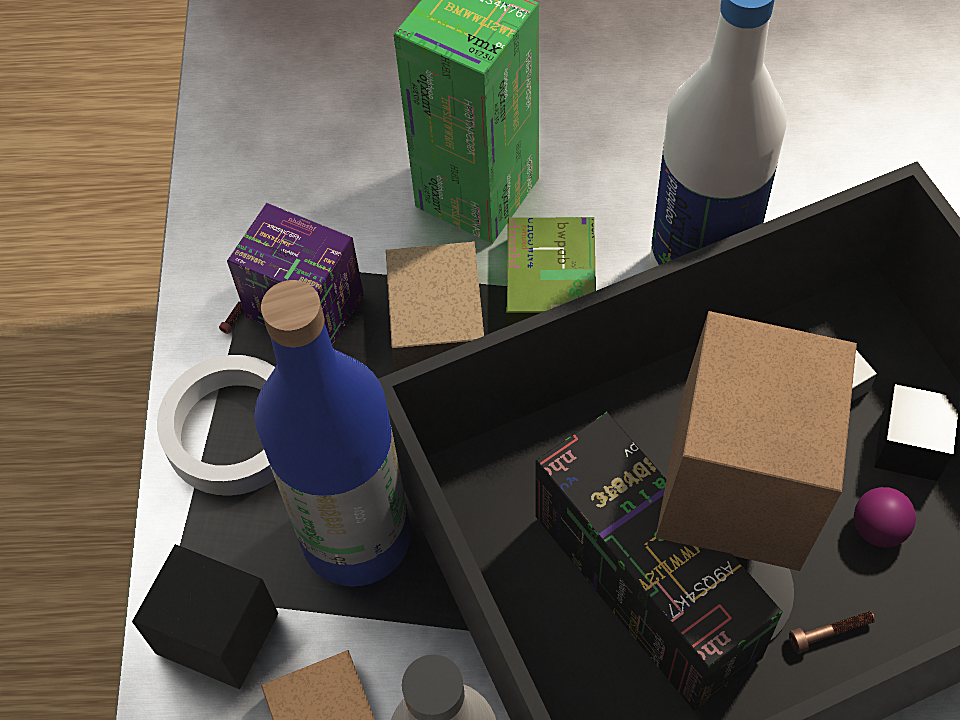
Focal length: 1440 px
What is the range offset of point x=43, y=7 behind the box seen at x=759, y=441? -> 126.8 cm
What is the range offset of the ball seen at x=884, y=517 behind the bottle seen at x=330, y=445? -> 13.9 cm
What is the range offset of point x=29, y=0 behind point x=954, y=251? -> 111.6 cm
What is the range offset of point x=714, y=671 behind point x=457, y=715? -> 14.0 cm
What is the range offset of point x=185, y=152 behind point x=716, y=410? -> 34.5 cm
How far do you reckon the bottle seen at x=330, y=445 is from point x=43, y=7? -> 148.9 cm
